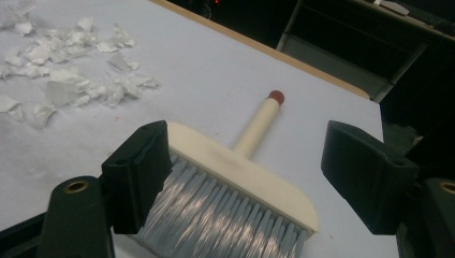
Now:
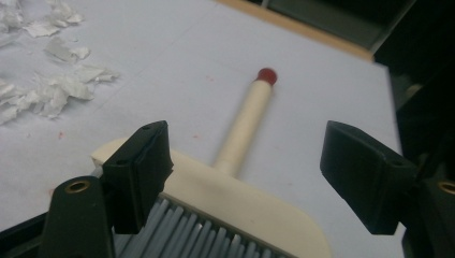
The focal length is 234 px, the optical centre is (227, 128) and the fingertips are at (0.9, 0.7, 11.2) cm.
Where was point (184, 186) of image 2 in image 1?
[210, 159]
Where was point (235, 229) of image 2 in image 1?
[245, 192]
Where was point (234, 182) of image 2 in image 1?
[248, 162]
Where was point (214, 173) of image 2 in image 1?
[233, 154]
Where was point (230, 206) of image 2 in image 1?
[242, 177]
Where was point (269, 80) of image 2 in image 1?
[278, 99]
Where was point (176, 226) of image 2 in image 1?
[199, 188]
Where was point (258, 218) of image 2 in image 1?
[263, 187]
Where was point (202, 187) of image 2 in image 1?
[223, 161]
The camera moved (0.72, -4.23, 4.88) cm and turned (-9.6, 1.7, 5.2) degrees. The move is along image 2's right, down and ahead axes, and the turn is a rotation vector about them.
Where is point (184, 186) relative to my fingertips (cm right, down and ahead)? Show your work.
Match in image 1: (210, 159)
Lens distortion: small
With the camera's turn undone = (210, 159) rotated by (9.6, -1.7, -5.2) degrees = (204, 121)
Shift in y = 121 - 186 = -65 px
Pixels from centre = 121 - 128 = -7 px
Depth = (focal length * move down - pixels from centre * move ahead) / shift = (234 * (-4.23) - (-7) * 4.88) / (-65) = (-989.82 - (-34.16)) / (-65) = -955.66 / (-65) = 14.7 cm
Right of the camera = (x - centre x) * depth / focal length = (184 - 227) * 14.7 / 234 = -2.7 cm
Down from the camera = (y - centre y) * depth / focal length = (186 - 128) * 14.7 / 234 = 3.6 cm
From the fingertips = (right, down, depth) - fingertips = (-2.7, 3.6, 14.7) - (0.9, 0.7, 11.2) = (-3.6, 2.9, 3.5) cm
If I closed now, would that point be between the fingertips? no
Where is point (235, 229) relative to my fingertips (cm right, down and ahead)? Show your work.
Match in image 1: (245, 192)
Lens distortion: small
With the camera's turn undone = (245, 192) rotated by (9.6, -1.7, -5.2) degrees = (241, 150)
Shift in y = 150 - 229 = -79 px
Pixels from centre = 150 - 128 = 22 px
Depth = (focal length * move down - pixels from centre * move ahead) / shift = (234 * (-4.23) - 22 * 4.88) / (-79) = (-989.82 - 107.36) / (-79) = -1097.18 / (-79) = 13.9 cm
Right of the camera = (x - centre x) * depth / focal length = (235 - 227) * 13.9 / 234 = 0.5 cm
Down from the camera = (y - centre y) * depth / focal length = (229 - 128) * 13.9 / 234 = 6.0 cm
From the fingertips = (right, down, depth) - fingertips = (0.5, 6.0, 13.9) - (0.9, 0.7, 11.2) = (-0.4, 5.3, 2.7) cm
If I closed now, would that point be between the fingertips? no
